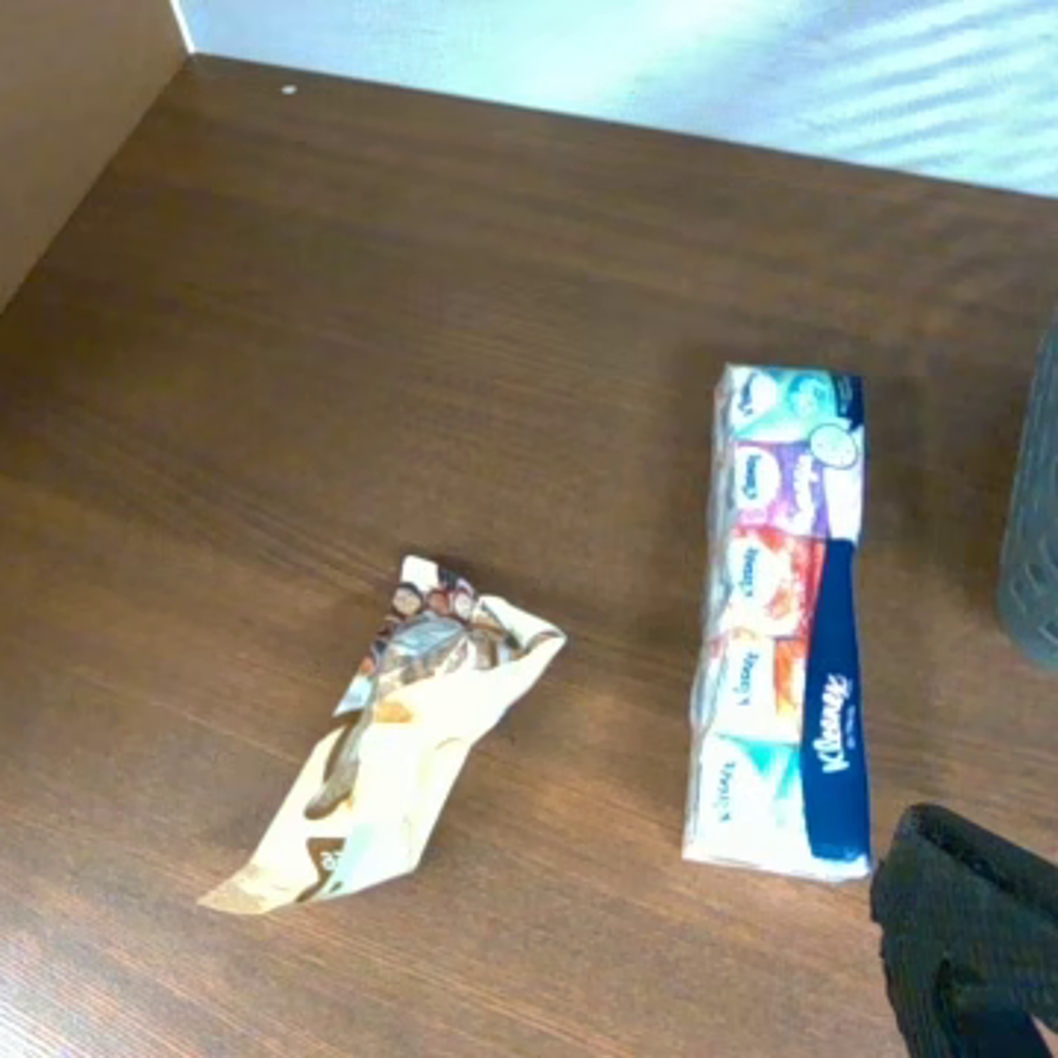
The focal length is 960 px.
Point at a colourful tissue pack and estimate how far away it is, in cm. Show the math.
Position in the image: (783, 783)
Endpoints: (707, 619), (854, 626)
Size in the image = sqrt((854 - 707)^2 + (626 - 619)^2) = 147 px
Actual size ≈ 6.7 cm
Depth = focal length * actual size / size in the image = 960 * 6.7 / 147 = 43.8 cm
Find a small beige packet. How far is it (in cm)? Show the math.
Position in the image: (462, 650)
Endpoints: (305, 900), (486, 598)
Size in the image = sqrt((486 - 305)^2 + (900 - 598)^2) = 352 px
Actual size ≈ 17.5 cm
Depth = focal length * actual size / size in the image = 960 * 17.5 / 352 = 47.7 cm
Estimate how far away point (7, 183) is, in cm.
67.9
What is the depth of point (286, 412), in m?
0.633
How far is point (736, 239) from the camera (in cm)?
64.8
